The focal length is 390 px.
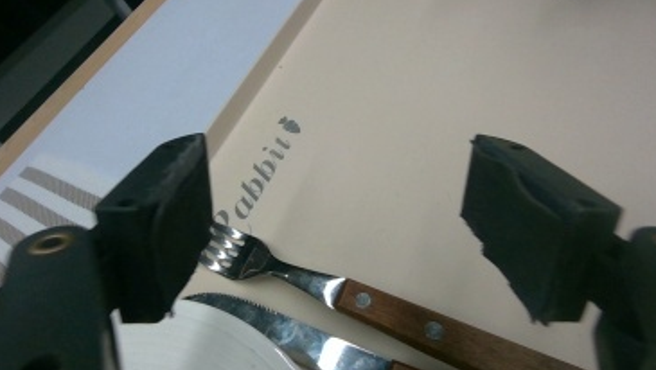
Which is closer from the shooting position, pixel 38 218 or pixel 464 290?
pixel 464 290

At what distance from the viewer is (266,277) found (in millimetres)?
185

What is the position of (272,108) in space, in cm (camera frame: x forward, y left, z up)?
(25.6, 3.7, 5.1)

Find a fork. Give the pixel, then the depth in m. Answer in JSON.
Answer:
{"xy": [241, 257], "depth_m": 0.194}

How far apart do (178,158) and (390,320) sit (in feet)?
0.314

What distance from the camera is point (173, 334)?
5.93 inches

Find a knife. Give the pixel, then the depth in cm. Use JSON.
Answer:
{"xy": [292, 333], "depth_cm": 16.4}

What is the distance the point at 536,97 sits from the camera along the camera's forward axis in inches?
7.70

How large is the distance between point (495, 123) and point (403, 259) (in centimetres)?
8.4

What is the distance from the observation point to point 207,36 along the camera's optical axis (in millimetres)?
351

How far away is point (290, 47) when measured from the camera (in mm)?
290

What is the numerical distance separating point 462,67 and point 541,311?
0.174m

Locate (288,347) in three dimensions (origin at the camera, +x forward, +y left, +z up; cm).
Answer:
(16.1, 1.6, -6.7)

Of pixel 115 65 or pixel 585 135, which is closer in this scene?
pixel 585 135

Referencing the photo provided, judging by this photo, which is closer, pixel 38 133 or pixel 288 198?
pixel 288 198

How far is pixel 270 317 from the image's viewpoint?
171 millimetres

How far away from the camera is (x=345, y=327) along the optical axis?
16.0cm

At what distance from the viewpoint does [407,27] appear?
0.261 meters

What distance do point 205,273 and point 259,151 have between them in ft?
0.259
